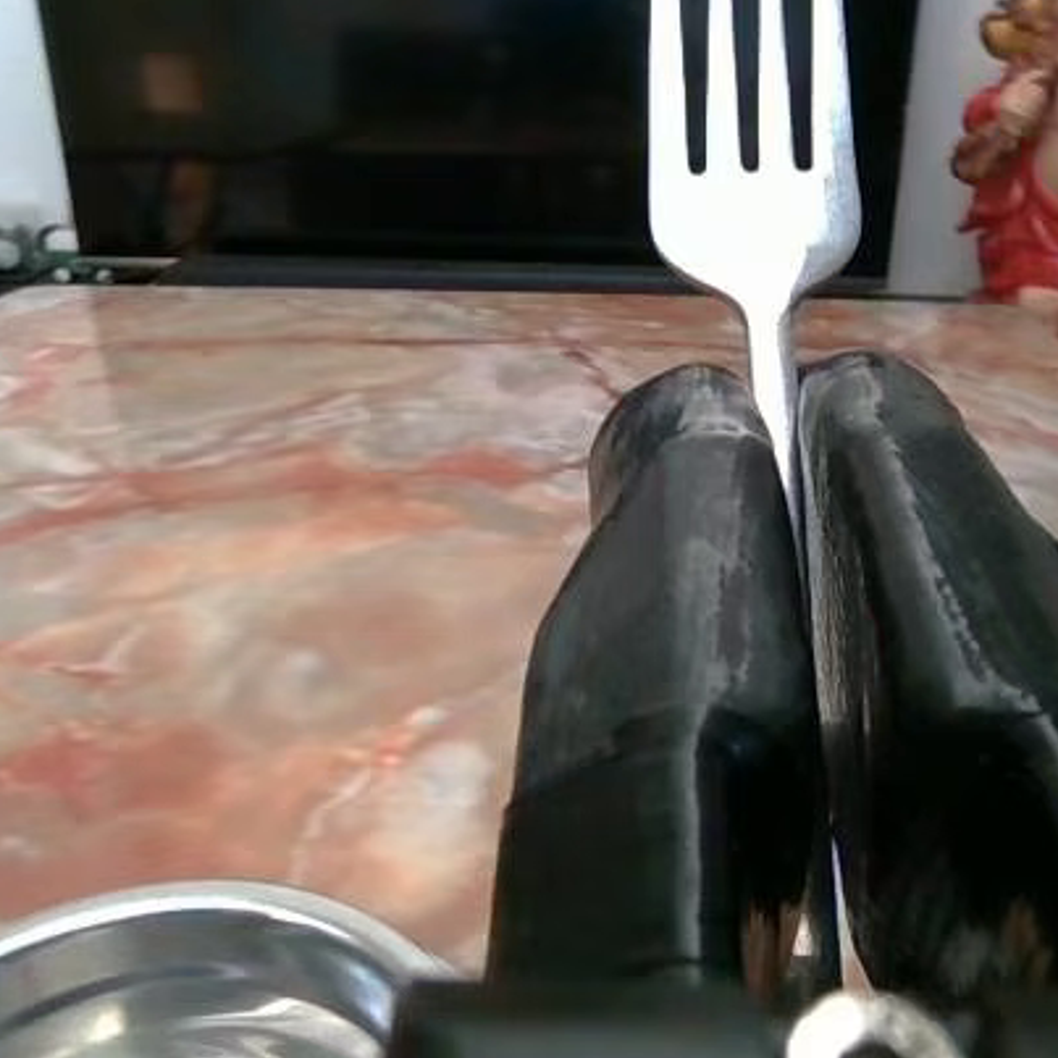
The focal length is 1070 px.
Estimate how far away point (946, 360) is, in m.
0.77
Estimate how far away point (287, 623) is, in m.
0.43
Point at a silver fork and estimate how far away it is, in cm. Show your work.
Pixel: (760, 234)
Endpoints: (649, 213), (856, 196)
Size in pixels = √((856 - 649)² + (213 - 196)²) = 208 px
Actual size ≈ 2.2 cm
Depth = focal length × actual size / size in pixels = 1070 × 2.2 / 208 = 11.3 cm
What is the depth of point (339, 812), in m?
0.33
